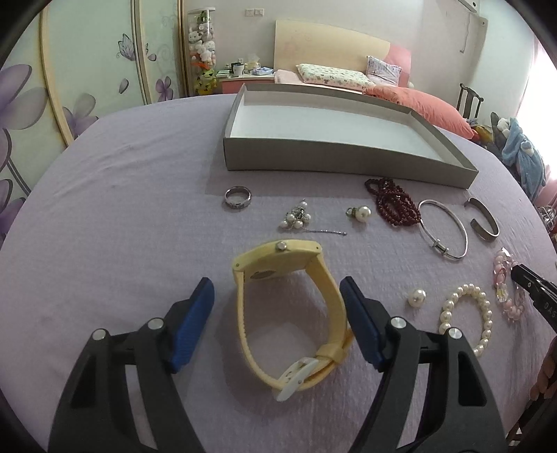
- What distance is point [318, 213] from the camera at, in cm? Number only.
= 16.5
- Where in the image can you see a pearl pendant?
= [360, 213]
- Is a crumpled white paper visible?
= No.
